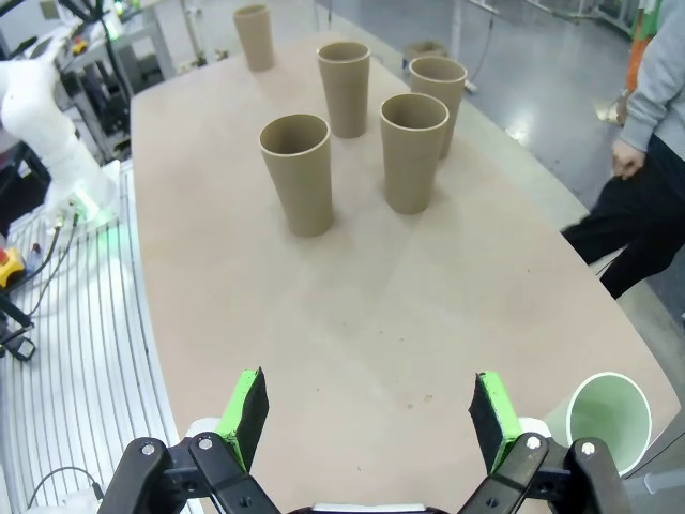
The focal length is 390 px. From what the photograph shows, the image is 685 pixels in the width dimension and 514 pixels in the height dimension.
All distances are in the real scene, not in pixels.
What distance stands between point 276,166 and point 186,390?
0.298 m

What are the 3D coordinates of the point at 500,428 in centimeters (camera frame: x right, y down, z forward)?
(4.2, 4.3, 9.2)

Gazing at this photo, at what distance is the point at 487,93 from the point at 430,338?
2.391 metres

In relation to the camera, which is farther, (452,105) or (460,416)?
(452,105)

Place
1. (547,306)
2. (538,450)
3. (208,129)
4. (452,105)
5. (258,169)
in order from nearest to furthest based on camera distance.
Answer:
(538,450), (547,306), (452,105), (258,169), (208,129)

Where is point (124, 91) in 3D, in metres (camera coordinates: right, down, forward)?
(-1.397, -1.129, 2.007)

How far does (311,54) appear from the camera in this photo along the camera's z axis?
0.899m

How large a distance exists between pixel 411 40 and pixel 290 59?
2.631 metres

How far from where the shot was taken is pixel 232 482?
2.87 inches

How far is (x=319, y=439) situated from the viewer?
403mm

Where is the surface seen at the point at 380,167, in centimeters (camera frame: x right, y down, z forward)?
(6.3, -17.0, 63.3)

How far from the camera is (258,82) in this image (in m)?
0.831

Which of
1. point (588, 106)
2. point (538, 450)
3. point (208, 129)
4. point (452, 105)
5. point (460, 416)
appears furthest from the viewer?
point (588, 106)

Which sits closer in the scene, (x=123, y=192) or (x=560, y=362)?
(x=560, y=362)

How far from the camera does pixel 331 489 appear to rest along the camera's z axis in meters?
0.371

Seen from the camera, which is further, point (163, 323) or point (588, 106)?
point (588, 106)

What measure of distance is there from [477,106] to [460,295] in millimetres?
2132

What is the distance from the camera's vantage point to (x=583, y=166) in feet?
6.116

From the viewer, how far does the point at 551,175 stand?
182.7 centimetres

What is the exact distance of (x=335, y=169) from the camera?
0.637 m

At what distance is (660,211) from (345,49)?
811 millimetres

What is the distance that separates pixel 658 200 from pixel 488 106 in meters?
1.753

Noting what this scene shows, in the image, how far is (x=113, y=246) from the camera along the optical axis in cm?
77.2
